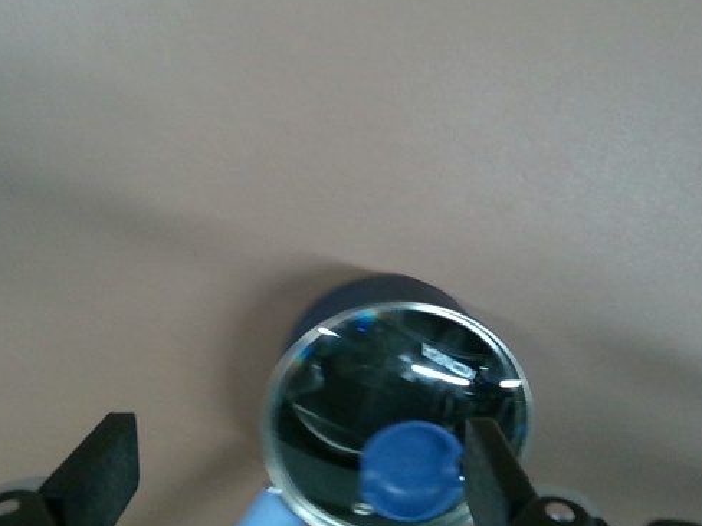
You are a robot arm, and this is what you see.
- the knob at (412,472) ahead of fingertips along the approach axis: 13.7 cm
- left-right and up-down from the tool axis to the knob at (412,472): 5.2 cm right, 7.9 cm down
